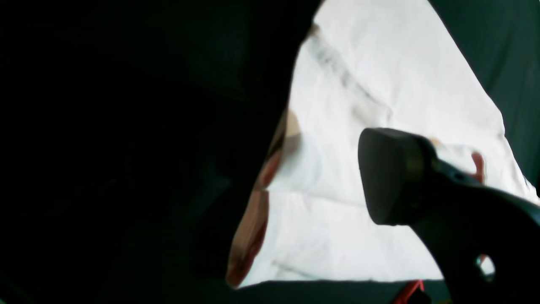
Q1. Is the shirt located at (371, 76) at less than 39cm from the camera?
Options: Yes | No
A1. Yes

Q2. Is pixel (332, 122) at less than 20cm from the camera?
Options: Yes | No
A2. Yes

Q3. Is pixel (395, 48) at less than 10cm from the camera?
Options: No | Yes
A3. No

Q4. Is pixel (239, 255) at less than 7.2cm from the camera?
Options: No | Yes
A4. No

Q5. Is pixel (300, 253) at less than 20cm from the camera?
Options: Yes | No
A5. Yes

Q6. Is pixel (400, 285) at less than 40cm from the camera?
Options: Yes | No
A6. Yes

